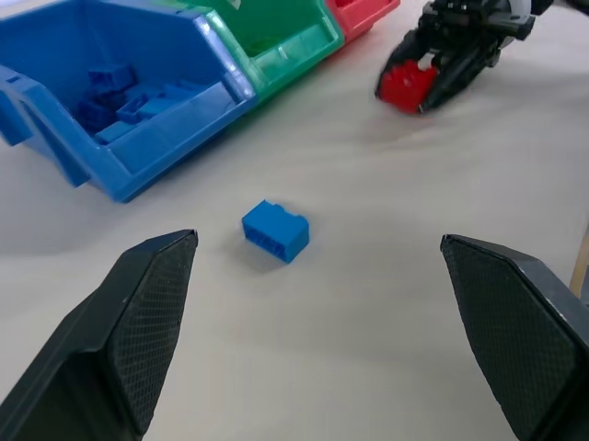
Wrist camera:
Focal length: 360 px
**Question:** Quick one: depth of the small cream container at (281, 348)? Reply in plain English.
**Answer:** I can't find the small cream container in this picture.

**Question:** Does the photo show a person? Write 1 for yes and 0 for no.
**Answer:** 0

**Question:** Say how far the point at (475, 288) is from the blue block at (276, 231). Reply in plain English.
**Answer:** I'd say 11.7 centimetres.

